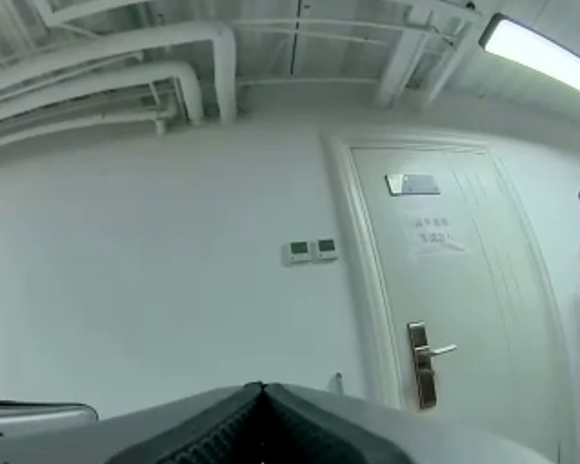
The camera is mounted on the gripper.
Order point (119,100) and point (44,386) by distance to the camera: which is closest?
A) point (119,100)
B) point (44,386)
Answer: B)
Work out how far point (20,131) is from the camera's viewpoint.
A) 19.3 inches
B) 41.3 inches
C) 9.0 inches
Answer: B)
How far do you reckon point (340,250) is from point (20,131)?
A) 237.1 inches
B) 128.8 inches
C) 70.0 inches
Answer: C)
